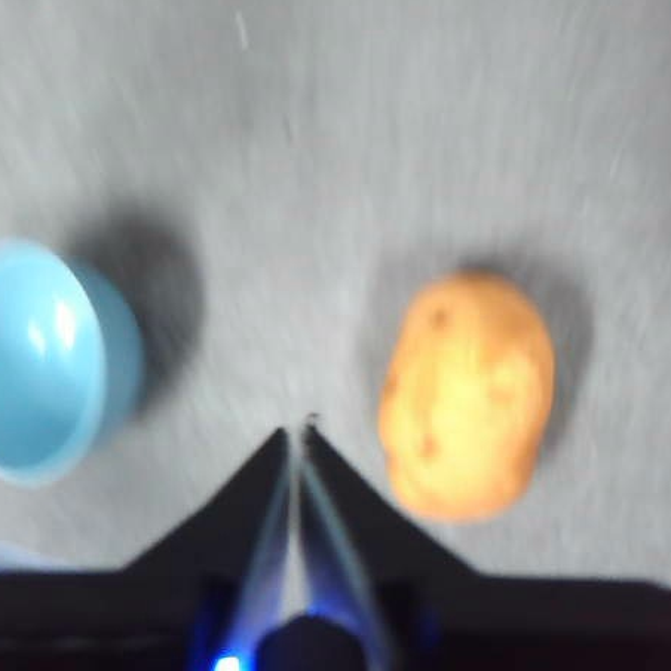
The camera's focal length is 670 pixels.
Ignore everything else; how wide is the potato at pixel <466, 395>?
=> about 2.4 inches
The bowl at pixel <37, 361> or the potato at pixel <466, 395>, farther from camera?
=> the bowl
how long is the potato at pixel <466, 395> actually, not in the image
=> about 3.8 inches
